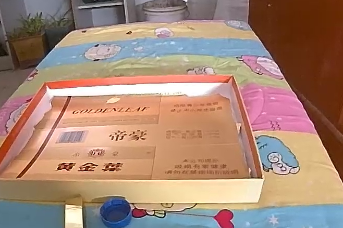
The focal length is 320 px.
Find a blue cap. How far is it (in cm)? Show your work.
Position in the image: (115, 213)
Edges: (99, 213), (131, 213)
Apparent span = 131 - 99 = 32 px
Real span ≈ 3.2 cm
Distance = focal length × real span / apparent span = 320 × 3.2 / 32 = 32.0 cm
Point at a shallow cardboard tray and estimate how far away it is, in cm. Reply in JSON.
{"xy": [123, 186], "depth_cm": 31.2}
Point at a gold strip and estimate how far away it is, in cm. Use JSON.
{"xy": [74, 213], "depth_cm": 30.2}
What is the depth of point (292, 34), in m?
0.897
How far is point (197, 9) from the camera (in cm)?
216.5
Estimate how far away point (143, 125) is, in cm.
42.7
